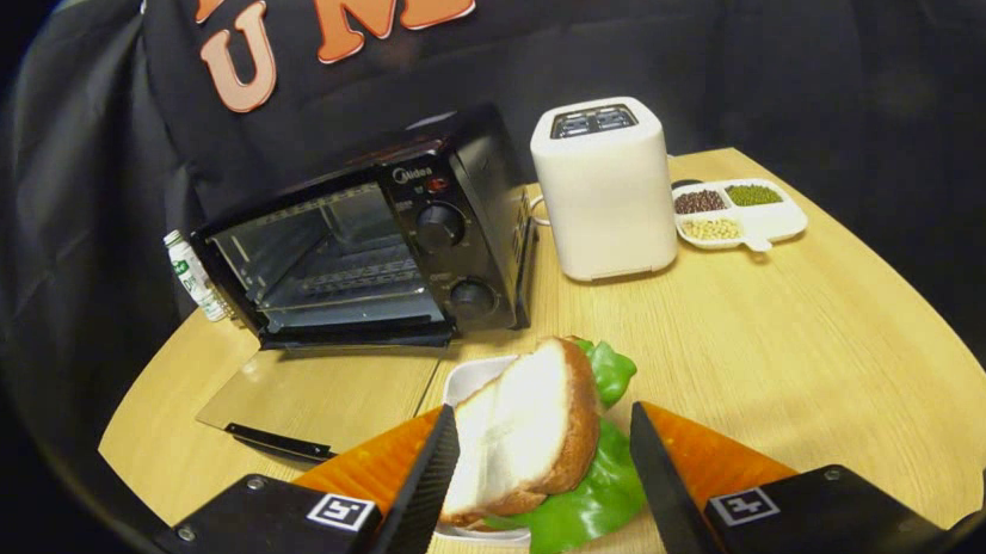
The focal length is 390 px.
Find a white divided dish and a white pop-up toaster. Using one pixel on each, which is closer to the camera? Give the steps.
White divided dish: at (769, 222), depth ≈ 38.1 cm
White pop-up toaster: at (599, 139), depth ≈ 30.9 cm
Depths: 30.9 < 38.1
Closer to the camera: white pop-up toaster
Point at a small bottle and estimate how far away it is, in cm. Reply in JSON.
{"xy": [217, 312], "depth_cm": 50.0}
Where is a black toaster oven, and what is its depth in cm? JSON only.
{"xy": [376, 258], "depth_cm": 46.0}
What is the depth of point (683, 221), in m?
0.41
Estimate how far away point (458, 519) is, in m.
0.13
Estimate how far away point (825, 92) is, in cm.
56.1
